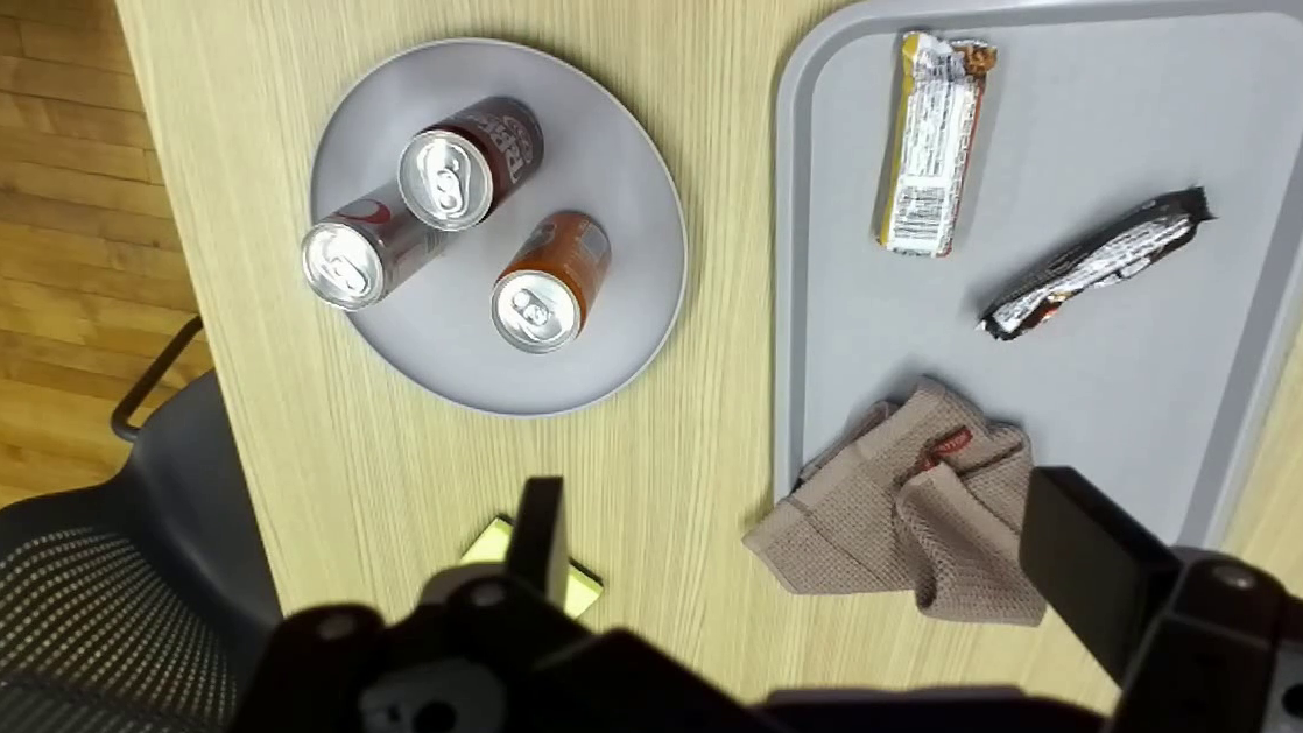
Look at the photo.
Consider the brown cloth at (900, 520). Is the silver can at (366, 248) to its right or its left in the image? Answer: Left.
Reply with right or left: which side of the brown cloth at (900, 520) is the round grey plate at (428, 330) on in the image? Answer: Left.
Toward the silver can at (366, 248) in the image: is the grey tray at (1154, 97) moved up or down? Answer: Down.
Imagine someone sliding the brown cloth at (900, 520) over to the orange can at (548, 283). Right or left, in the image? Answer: Left.
